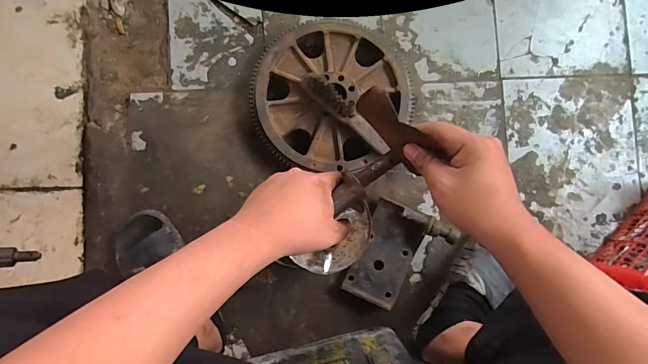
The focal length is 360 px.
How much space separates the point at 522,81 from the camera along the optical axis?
0.75 meters

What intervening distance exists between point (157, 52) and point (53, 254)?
1.438 ft

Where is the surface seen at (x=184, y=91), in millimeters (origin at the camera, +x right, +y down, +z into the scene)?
(-275, -178, 706)

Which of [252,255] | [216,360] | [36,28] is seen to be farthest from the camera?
[36,28]

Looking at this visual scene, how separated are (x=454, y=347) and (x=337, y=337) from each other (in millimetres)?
226

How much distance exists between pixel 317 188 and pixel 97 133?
52.9cm

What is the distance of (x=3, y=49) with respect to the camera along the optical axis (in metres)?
0.66

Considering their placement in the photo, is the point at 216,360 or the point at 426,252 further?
the point at 426,252

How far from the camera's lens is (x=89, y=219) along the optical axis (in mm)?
686

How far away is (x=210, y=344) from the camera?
1.963ft

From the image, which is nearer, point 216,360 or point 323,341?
point 216,360

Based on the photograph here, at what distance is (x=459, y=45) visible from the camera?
29.31 inches

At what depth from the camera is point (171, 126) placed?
0.70 m

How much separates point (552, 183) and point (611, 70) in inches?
10.58

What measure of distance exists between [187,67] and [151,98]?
0.09 metres

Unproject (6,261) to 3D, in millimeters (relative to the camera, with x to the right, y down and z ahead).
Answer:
(-423, 106, 477)

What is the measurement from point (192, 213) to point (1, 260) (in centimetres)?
29.2

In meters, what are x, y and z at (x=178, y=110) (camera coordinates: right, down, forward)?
(-0.285, -0.142, 0.705)

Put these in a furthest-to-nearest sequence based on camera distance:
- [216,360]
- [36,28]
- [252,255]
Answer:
[36,28] → [216,360] → [252,255]

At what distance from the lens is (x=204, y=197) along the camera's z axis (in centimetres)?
71.4

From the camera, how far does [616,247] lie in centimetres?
72.7

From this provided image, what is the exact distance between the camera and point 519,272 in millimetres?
306

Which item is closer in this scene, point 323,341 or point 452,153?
point 452,153
